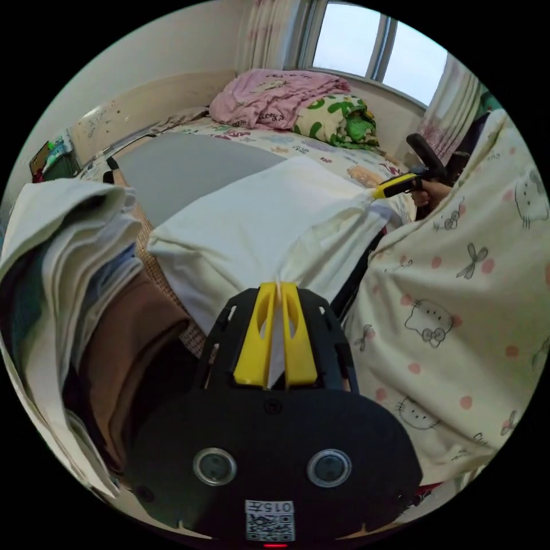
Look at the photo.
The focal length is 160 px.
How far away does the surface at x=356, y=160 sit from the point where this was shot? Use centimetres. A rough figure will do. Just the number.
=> 75
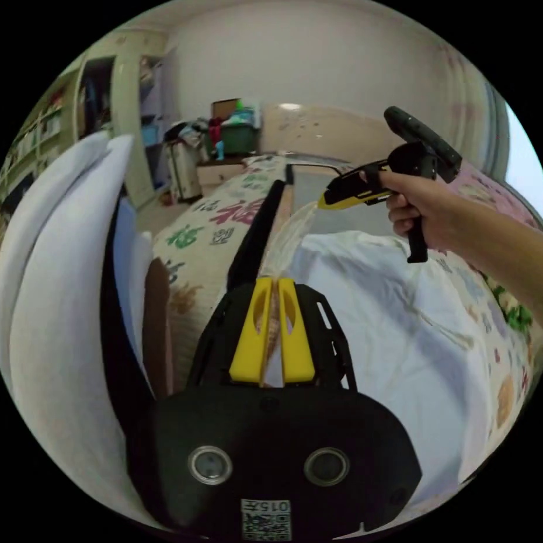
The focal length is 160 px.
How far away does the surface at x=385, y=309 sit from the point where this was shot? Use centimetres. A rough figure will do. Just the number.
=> 29
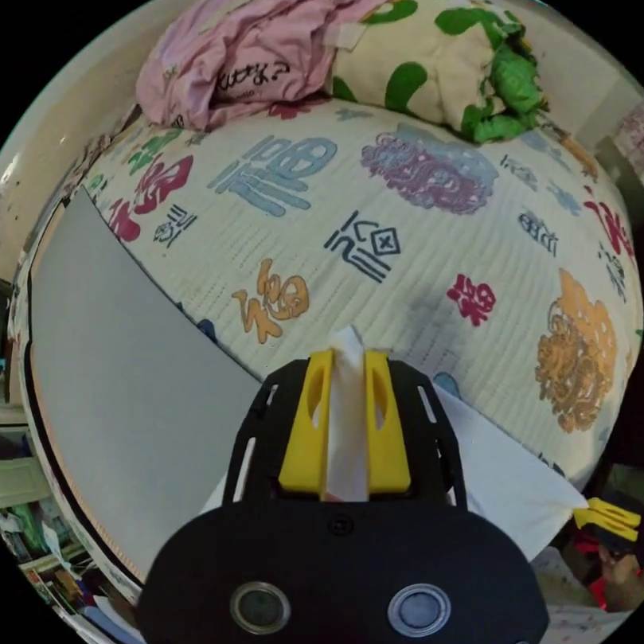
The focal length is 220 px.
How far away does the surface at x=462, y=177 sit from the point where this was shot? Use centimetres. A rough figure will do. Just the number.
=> 28
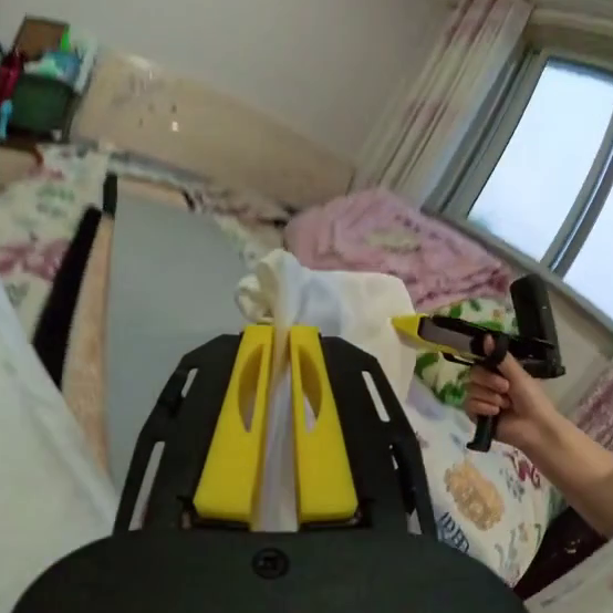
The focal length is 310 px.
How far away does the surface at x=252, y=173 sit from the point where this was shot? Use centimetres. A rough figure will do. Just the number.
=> 244
